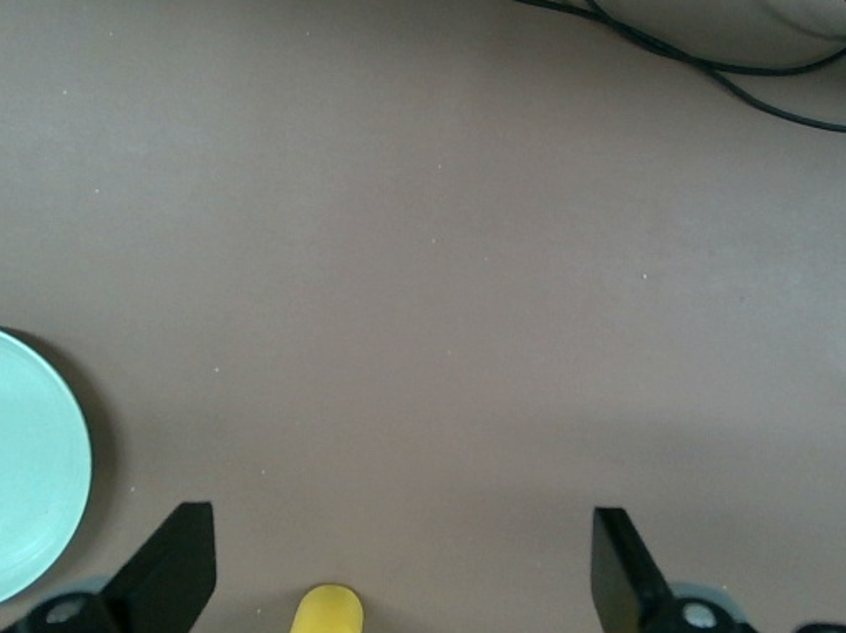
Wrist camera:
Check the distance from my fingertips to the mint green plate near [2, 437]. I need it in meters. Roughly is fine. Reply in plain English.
Distance from the fingertips to the mint green plate near [2, 437]: 0.41 m.

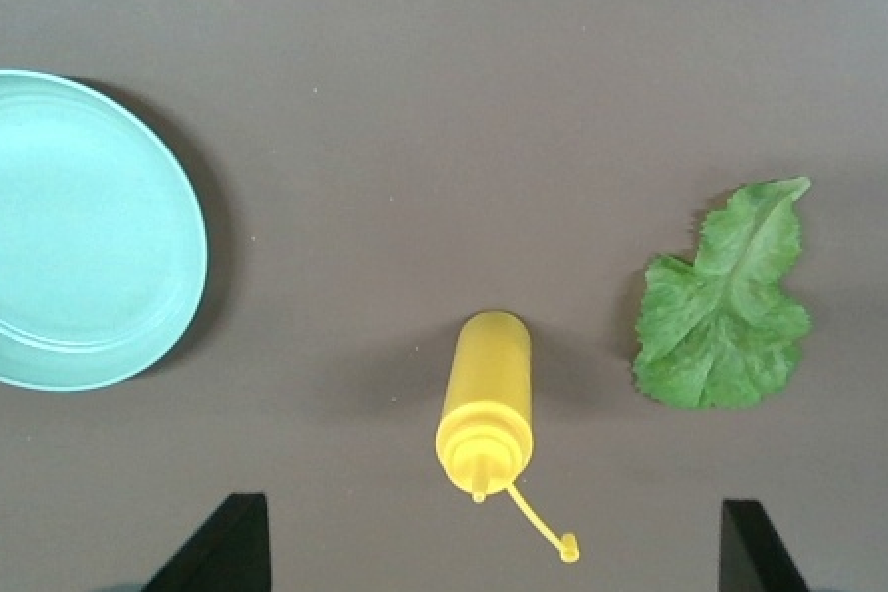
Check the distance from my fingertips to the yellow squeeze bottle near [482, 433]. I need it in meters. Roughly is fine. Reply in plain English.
Distance from the fingertips to the yellow squeeze bottle near [482, 433]: 0.21 m.

